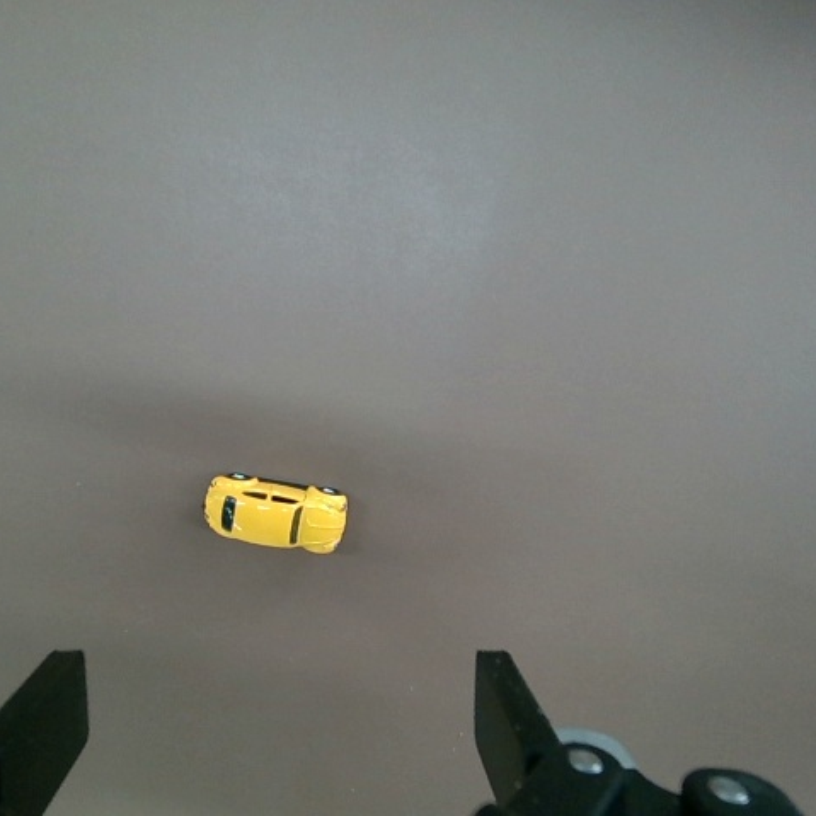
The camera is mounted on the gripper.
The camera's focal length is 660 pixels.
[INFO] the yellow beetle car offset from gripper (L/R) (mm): left: 38
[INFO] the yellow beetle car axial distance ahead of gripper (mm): 306
